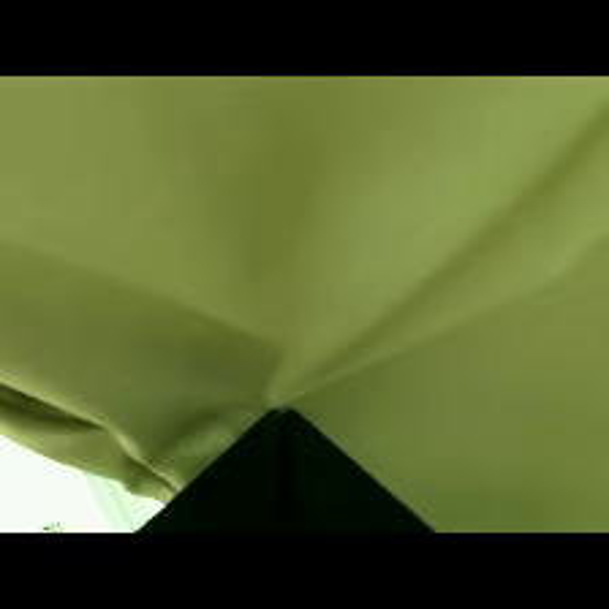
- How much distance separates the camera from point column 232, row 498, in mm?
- Approximately 112 mm.
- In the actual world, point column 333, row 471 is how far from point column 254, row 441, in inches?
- My estimate is 0.9 in.
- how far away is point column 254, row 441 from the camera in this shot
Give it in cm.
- Looks like 13.9 cm.
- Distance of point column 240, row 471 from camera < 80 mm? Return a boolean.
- false
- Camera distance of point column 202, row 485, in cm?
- It's about 11.7 cm away.
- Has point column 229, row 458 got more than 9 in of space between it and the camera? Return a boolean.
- false
